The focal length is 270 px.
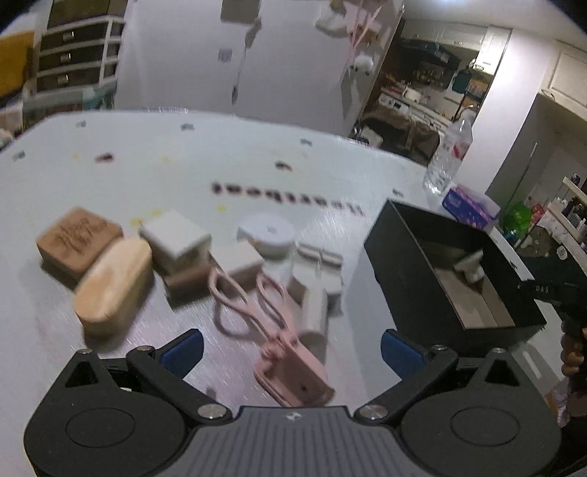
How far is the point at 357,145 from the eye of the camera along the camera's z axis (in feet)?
2.132

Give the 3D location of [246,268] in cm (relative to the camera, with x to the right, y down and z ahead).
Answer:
(-3.8, 0.1, 22.0)

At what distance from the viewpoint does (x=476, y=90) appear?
1504 mm

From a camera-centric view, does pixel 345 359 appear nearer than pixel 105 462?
No

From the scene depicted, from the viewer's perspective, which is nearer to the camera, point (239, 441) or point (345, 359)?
point (239, 441)

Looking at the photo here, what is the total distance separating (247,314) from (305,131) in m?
0.568

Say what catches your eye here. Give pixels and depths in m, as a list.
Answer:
- brown engraved block [79, 239]: 0.183 m
- pink clip [283, 352]: 0.166 m
- tabletop [147, 154]: 0.348 m

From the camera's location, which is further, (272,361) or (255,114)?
(255,114)

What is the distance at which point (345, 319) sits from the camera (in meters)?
0.236

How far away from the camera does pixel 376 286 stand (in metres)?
0.280

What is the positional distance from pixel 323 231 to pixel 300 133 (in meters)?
0.386

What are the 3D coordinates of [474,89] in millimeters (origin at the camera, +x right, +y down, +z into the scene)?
(1489, -1465, 1520)

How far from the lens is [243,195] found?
330 mm

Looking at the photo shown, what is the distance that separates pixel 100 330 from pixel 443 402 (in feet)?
0.643

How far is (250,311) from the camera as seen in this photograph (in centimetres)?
18.8

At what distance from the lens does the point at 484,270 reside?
32.9 centimetres

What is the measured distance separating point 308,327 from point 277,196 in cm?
21.4

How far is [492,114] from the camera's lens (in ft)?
4.280
